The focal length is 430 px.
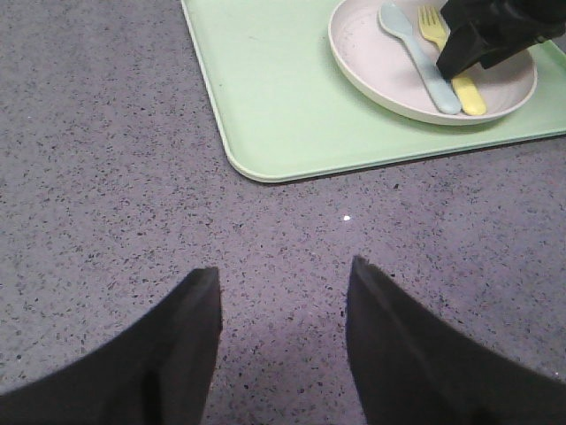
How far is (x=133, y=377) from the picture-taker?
6.7cm

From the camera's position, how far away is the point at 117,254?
0.916 feet

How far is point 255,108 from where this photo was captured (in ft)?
1.22

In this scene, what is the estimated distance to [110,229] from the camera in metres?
0.29

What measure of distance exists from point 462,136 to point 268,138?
0.17m

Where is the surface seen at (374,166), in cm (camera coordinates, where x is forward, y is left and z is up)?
(34.9, -7.3, 2.1)

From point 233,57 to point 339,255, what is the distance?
21.9cm

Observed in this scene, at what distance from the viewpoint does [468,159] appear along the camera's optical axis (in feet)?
1.20

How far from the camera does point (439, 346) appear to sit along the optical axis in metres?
0.08

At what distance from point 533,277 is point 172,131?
288mm

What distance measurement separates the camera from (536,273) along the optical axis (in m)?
0.31

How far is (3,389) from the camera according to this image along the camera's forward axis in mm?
227

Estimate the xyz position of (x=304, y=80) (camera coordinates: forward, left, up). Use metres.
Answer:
(0.401, -0.019, 0.104)

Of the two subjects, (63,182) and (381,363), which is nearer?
(381,363)

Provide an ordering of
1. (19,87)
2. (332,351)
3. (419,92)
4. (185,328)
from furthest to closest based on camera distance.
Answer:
(419,92), (19,87), (332,351), (185,328)

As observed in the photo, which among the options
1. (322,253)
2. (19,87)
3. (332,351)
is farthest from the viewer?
(19,87)

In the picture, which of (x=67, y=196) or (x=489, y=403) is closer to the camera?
(x=489, y=403)

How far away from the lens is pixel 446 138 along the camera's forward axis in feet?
1.23

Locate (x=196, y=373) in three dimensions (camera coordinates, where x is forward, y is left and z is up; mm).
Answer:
(94, 19, -39)

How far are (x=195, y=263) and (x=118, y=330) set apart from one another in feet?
0.19

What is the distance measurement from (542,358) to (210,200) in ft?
0.78

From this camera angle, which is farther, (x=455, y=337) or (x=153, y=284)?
(x=153, y=284)

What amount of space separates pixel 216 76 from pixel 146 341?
0.34 metres
